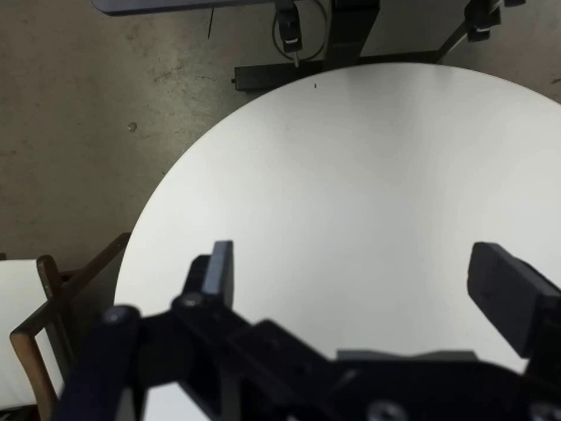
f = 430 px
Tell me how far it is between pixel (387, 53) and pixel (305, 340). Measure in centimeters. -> Estimated: 87.3 centimeters.
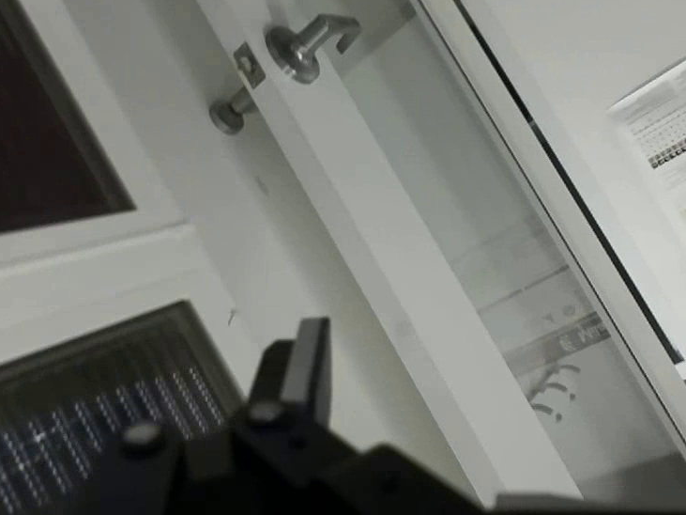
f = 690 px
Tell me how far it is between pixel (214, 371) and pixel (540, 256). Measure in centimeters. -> Estimated: 126.5 centimeters.
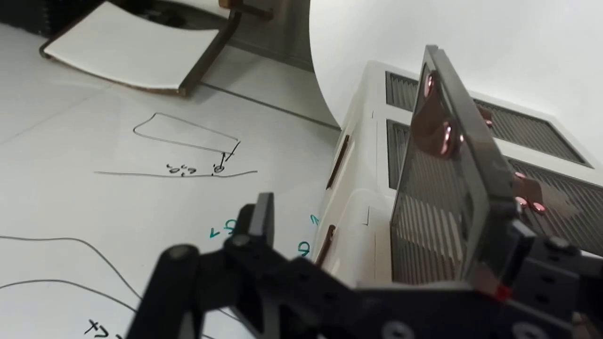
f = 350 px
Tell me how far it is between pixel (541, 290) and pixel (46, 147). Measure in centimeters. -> Estimated: 99.2 centimeters.
